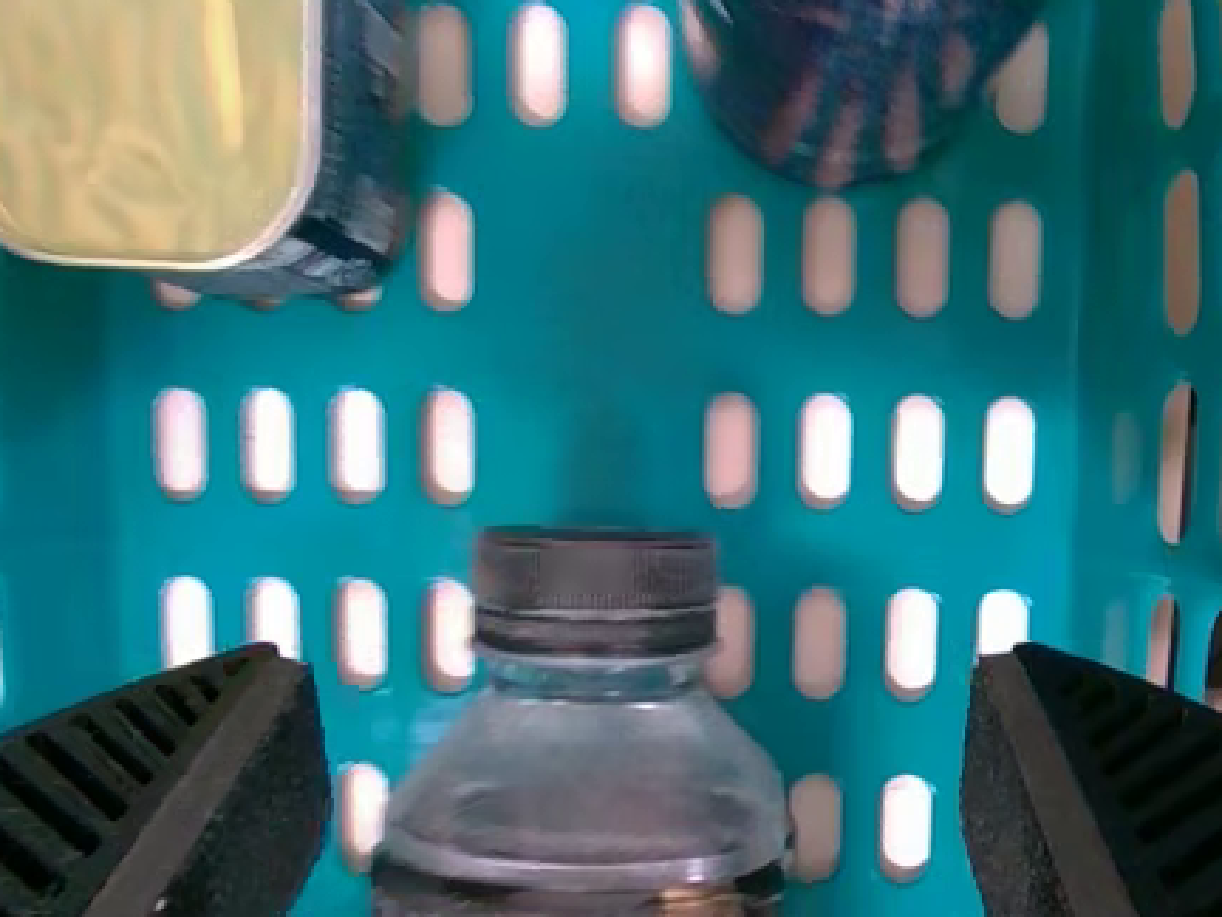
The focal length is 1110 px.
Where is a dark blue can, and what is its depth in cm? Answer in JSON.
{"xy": [844, 35], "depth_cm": 13.6}
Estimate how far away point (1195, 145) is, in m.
0.172
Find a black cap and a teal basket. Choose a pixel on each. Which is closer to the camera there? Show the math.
Black cap: pixel (561, 592), depth ≈ 16.4 cm
Teal basket: pixel (72, 468), depth ≈ 20.9 cm
Compare the depths: 16.4 < 20.9
Closer to the camera: black cap
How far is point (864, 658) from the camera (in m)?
0.221
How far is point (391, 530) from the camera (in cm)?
22.1
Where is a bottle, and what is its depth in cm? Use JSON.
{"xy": [581, 861], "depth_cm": 15.6}
